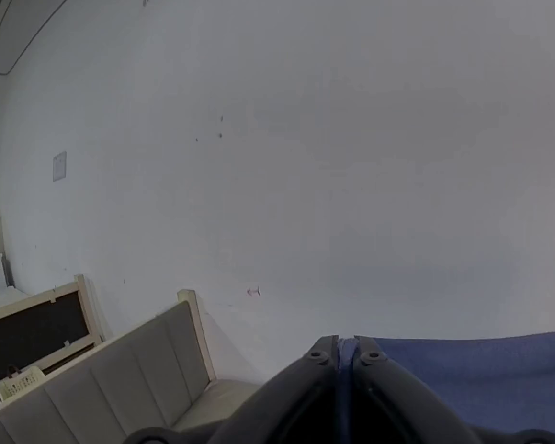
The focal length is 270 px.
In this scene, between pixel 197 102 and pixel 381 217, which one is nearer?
pixel 381 217

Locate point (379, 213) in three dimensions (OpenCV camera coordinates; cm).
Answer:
(29.4, -2.4, 74.6)

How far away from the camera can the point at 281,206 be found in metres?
0.863

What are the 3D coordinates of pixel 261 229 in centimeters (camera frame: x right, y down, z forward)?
(-5.3, 2.5, 89.9)

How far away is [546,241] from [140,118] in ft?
5.316

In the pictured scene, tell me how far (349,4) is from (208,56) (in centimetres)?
55.2

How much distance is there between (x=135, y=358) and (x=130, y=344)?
4.5cm

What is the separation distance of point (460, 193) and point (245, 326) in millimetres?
864

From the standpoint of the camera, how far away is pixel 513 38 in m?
0.497

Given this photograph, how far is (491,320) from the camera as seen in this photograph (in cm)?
63.4

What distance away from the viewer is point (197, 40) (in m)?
0.942

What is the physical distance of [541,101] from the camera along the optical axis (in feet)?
1.617

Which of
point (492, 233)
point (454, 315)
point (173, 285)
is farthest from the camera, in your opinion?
point (173, 285)

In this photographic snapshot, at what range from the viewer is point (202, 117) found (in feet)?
3.115

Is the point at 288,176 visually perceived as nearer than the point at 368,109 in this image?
No

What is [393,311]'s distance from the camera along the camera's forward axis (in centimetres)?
76.0

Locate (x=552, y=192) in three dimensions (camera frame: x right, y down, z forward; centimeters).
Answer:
(81.3, -9.3, 51.6)

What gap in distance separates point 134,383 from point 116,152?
3.234ft

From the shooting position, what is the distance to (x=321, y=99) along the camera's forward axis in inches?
30.58

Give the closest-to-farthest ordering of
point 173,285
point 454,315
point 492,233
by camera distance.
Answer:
point 492,233 → point 454,315 → point 173,285

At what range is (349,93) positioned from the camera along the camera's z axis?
0.741 m

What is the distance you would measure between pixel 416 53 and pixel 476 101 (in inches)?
9.35
